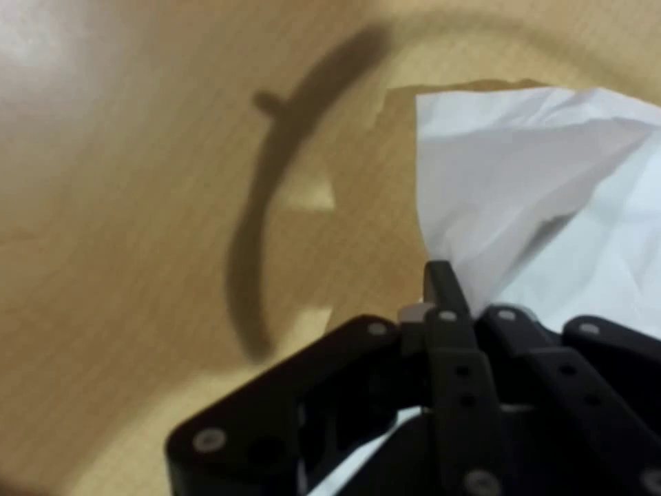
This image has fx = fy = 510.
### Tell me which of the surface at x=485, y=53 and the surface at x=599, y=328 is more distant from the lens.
The surface at x=485, y=53.

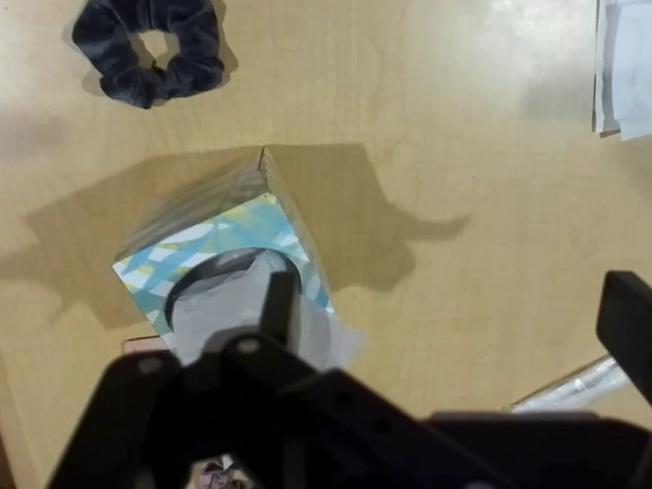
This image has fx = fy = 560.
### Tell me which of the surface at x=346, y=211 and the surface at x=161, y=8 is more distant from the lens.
The surface at x=346, y=211.

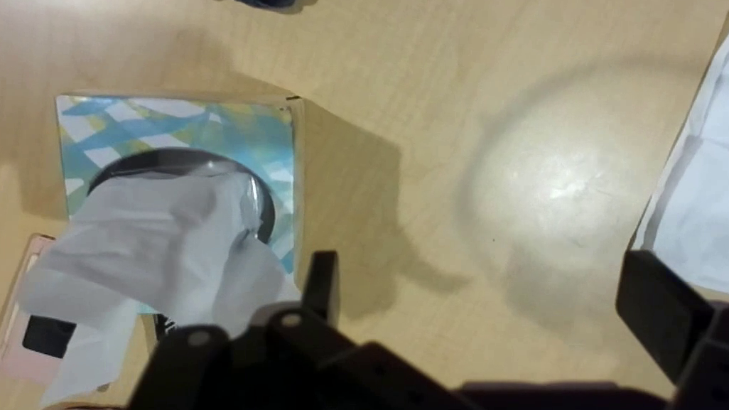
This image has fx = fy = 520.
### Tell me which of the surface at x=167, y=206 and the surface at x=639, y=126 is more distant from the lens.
The surface at x=639, y=126.

